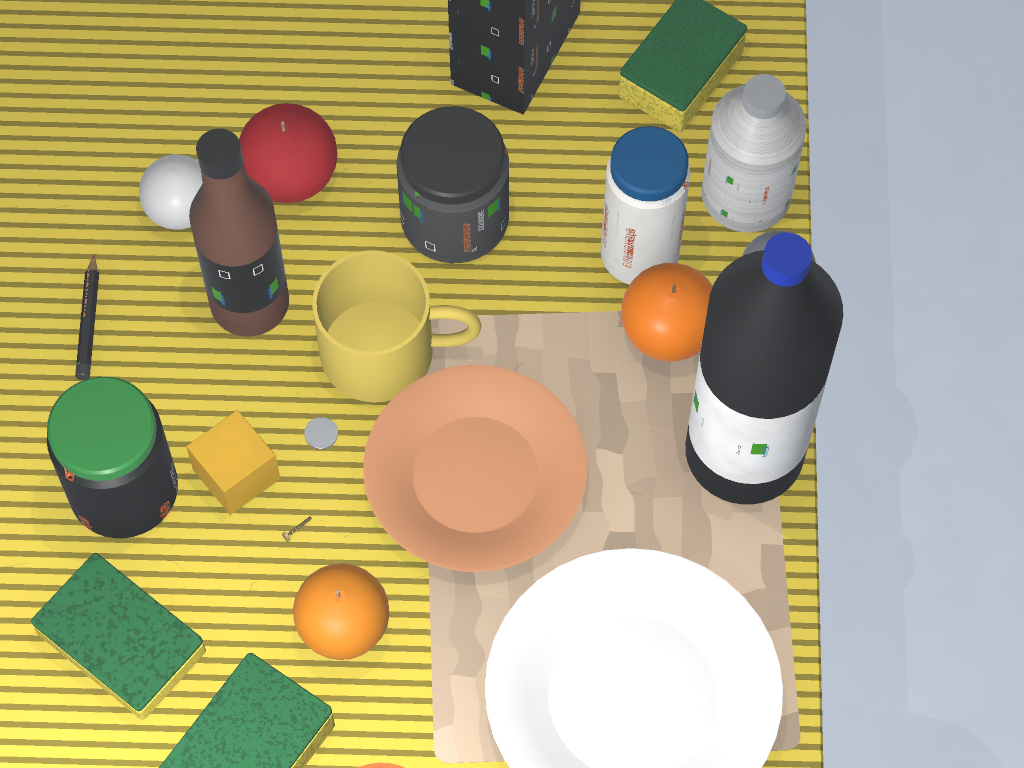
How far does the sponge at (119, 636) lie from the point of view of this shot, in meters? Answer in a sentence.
Looking through the camera, the sponge at (119, 636) is about 1.79 meters away.
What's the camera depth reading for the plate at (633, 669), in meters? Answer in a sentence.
In this image, the depth of the plate at (633, 669) is roughly 1.80 meters.
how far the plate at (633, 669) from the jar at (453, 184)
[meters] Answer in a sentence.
The Euclidean distance from the plate at (633, 669) to the jar at (453, 184) measures 0.37 meters.
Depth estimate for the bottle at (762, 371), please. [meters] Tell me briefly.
The bottle at (762, 371) sits 1.65 meters from the camera.
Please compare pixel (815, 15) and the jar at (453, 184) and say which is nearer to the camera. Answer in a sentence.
Checking pixel (815, 15) against the jar at (453, 184), the one with less depth is the jar at (453, 184).
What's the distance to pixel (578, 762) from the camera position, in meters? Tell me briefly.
Along the camera's viewing axis, pixel (578, 762) is 1.77 meters out.
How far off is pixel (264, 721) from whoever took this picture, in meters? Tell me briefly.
Measured from the camera, pixel (264, 721) is 1.75 meters away.
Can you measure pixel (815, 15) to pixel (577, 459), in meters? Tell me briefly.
distance from pixel (815, 15) to pixel (577, 459) is roughly 1.10 meters
